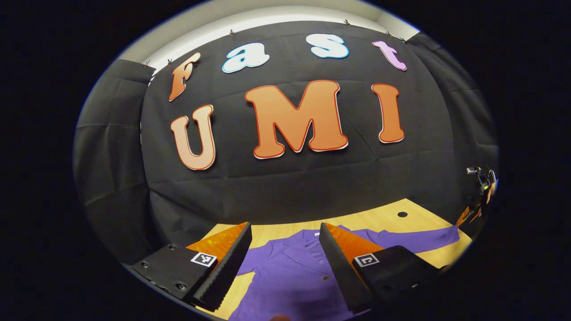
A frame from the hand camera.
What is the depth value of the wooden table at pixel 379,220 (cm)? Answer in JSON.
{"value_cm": 54.2}
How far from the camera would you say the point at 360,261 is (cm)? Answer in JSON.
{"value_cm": 6.1}
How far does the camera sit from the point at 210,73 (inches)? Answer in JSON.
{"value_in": 20.3}
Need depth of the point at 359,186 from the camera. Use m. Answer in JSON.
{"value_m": 0.611}
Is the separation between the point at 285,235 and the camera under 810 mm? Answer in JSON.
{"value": true}
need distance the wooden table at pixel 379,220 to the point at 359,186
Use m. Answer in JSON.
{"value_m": 0.240}
